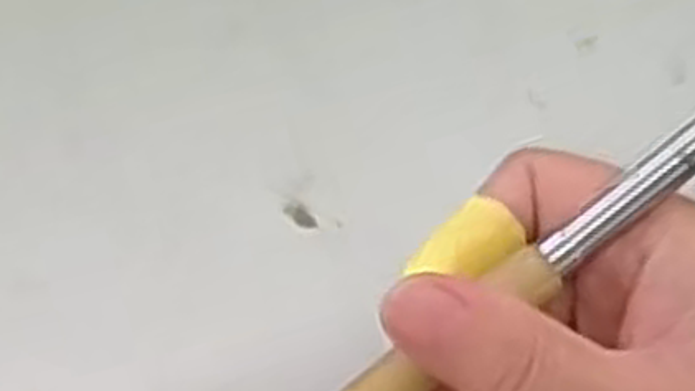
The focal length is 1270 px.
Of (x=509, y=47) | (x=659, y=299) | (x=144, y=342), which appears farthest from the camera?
(x=509, y=47)

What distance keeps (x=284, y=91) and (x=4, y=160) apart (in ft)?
0.27

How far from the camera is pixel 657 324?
0.788 feet

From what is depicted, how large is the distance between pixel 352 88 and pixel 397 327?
149mm

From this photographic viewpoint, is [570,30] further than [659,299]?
Yes

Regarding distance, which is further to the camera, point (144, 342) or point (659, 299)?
point (144, 342)

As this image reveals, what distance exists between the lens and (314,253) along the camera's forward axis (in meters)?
0.35

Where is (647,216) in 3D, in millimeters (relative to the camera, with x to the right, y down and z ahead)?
(60, 4, 250)

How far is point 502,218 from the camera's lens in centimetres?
25.6

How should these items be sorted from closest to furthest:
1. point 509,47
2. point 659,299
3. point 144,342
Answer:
point 659,299 → point 144,342 → point 509,47

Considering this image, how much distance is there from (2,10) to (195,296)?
0.12m

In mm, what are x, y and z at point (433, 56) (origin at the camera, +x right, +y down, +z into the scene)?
(25, -41, 374)

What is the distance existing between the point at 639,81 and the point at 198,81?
0.13 m

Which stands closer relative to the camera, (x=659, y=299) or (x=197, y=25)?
(x=659, y=299)

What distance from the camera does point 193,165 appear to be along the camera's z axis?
36.4cm

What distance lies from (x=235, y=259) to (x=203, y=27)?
0.08 meters

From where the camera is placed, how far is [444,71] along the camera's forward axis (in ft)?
1.22

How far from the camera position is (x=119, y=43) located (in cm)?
38.6

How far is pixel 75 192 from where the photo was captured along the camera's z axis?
36.4 centimetres

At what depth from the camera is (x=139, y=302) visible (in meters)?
0.34

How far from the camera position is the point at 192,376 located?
332mm

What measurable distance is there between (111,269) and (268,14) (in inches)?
3.63

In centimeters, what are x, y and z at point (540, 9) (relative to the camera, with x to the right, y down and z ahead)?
(5.8, -5.6, 38.0)
